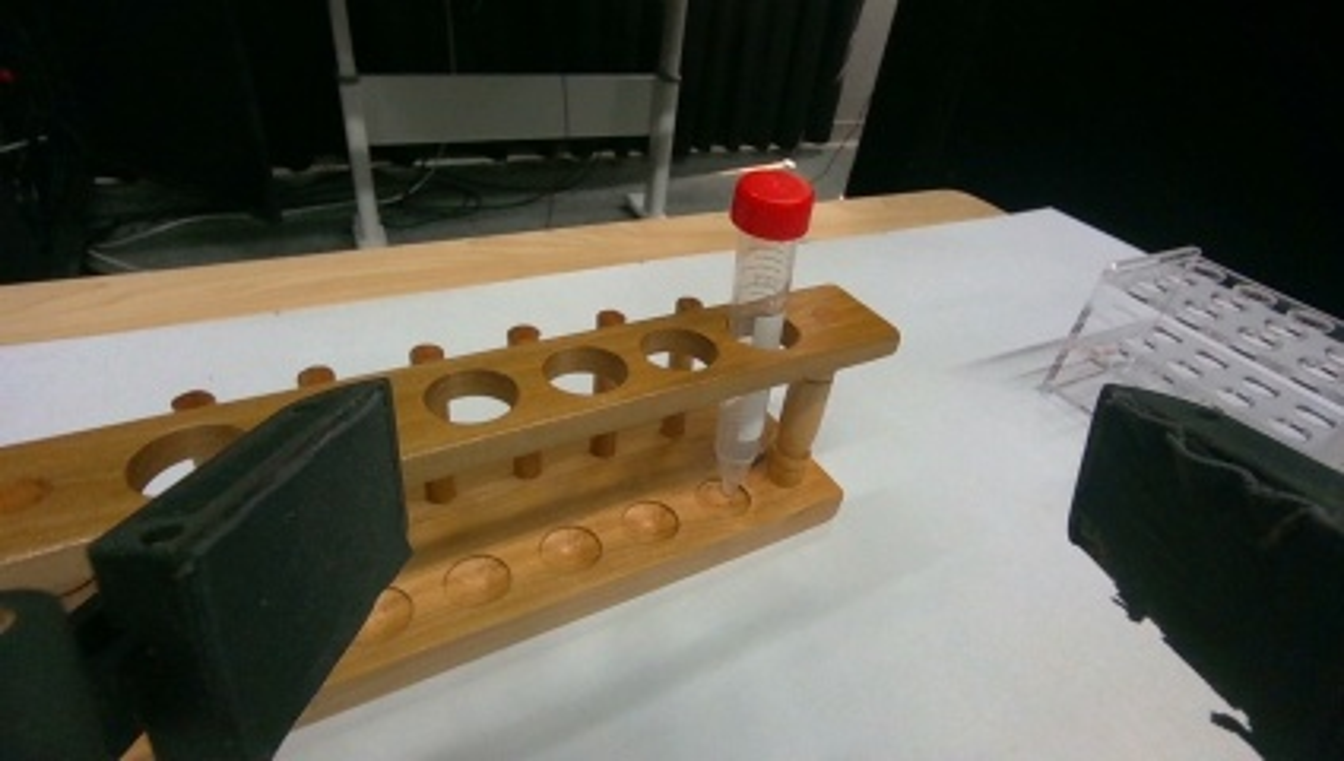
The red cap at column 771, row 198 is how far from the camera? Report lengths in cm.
17.5
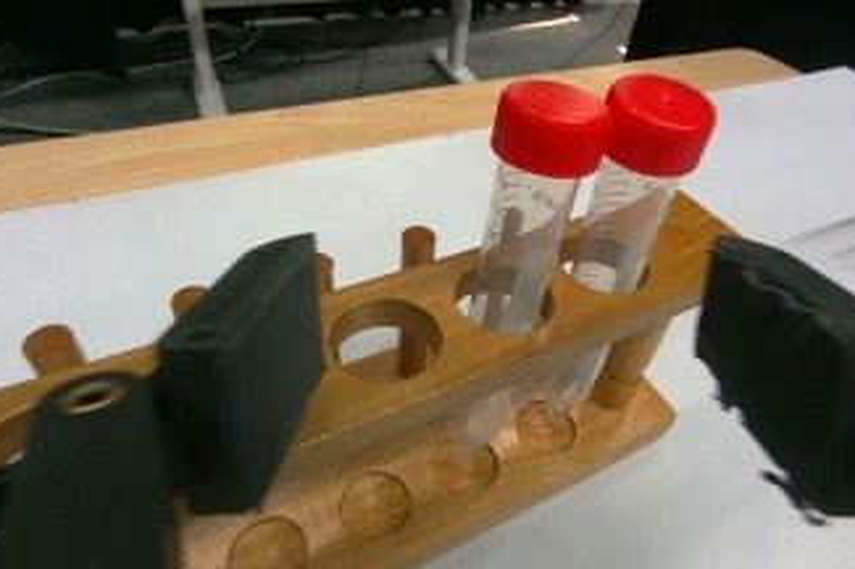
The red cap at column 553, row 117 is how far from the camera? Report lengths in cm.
9.9
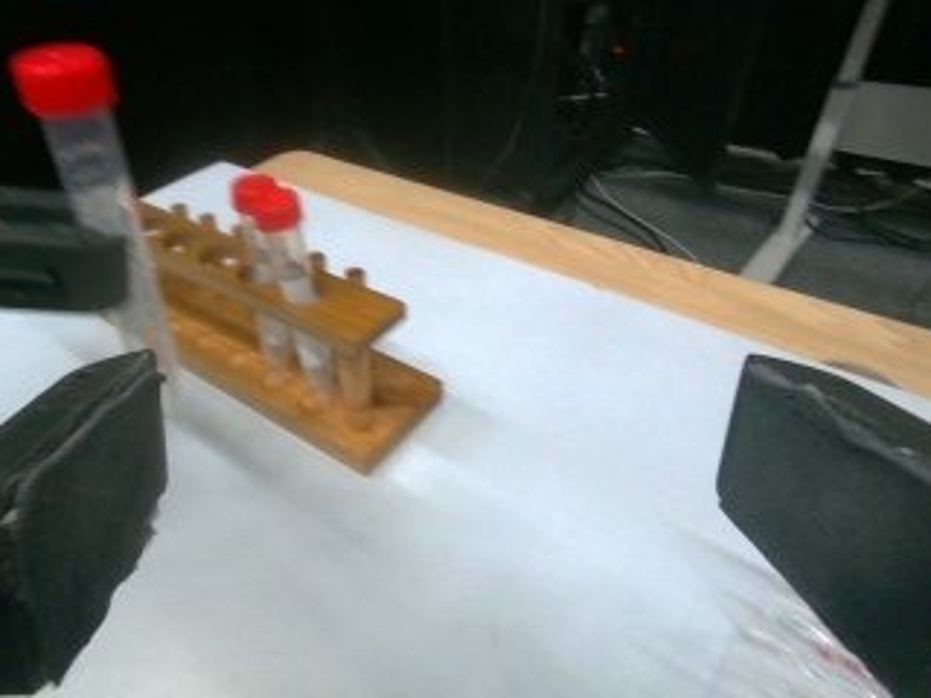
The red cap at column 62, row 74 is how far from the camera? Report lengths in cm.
15.0
